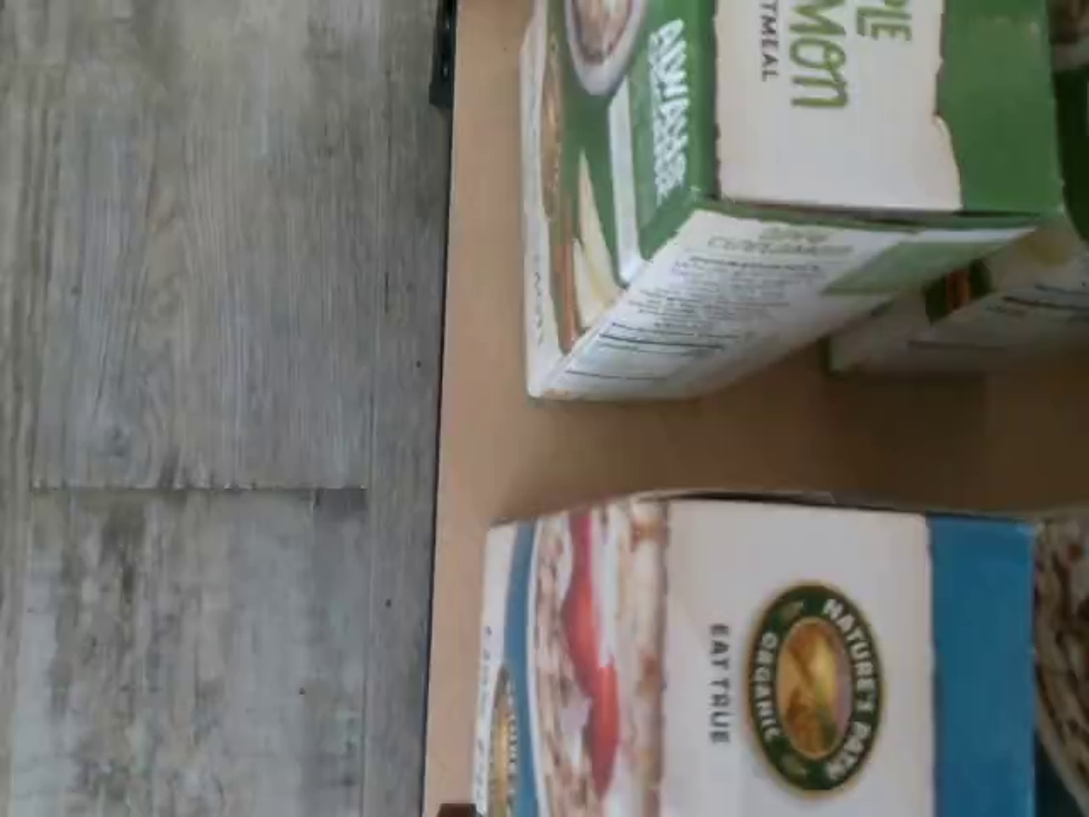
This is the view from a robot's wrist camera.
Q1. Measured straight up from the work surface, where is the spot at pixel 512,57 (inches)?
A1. 0.0

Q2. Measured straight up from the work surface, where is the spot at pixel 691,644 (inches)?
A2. 8.0

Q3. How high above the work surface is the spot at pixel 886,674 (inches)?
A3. 8.0

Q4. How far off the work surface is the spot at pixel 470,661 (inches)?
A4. 0.0

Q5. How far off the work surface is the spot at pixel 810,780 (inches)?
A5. 8.1

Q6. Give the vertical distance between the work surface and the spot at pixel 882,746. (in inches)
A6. 8.0

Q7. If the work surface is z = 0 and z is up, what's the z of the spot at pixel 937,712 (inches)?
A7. 8.0

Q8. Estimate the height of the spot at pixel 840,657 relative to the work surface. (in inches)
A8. 8.0

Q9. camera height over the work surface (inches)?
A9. 13.9

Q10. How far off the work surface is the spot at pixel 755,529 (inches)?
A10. 8.0

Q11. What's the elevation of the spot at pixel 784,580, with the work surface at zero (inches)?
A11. 8.0

